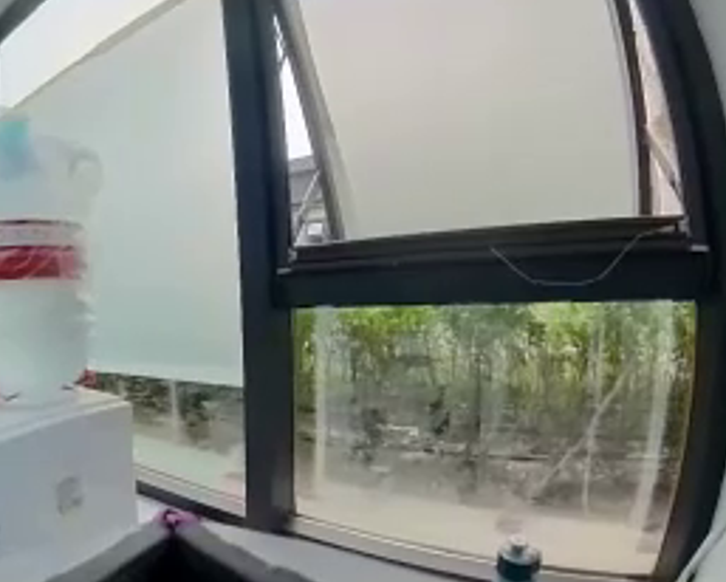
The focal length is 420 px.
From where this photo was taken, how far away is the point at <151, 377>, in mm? About 1209 mm from the camera.
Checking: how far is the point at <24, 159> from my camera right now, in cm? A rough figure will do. Somewhere near 52 cm.
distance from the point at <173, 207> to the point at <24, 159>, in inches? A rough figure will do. ~25 in
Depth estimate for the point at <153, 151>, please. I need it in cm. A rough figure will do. The camera is 116 cm from the point at <153, 151>.
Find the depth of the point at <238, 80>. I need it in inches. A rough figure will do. Maybe 37 in.
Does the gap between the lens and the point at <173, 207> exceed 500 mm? yes
